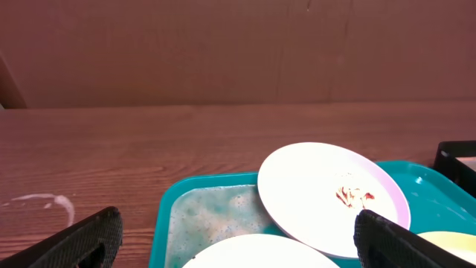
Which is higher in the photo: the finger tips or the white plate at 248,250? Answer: In the photo, the finger tips appear higher than the white plate at 248,250.
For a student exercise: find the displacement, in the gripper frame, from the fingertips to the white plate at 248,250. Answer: Move 0.9 cm right, 11.1 cm down and 7.4 cm forward.
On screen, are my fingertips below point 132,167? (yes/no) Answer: Yes.
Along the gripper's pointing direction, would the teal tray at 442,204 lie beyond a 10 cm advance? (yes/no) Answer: Yes.
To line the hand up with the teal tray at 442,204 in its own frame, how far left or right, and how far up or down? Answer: To line the gripper up with the teal tray at 442,204 in its own frame, it should move 28.0 cm right and 15.9 cm down.
